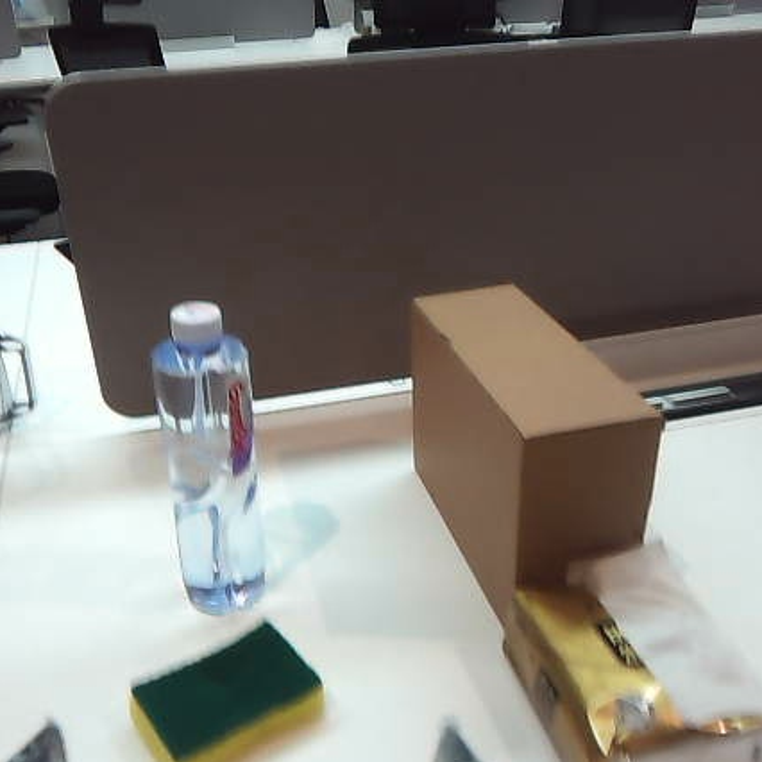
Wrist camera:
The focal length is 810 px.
Would you say the bottle at pixel (210, 464) is wider than 130 millimetres?
Nope
How wide does the sponge at pixel (229, 703) measure? Use millimeters. No need to be exact.
About 67 millimetres
How big is the sponge at pixel (229, 703) along its longest side? Use millimeters. No need to be exact.
About 109 millimetres
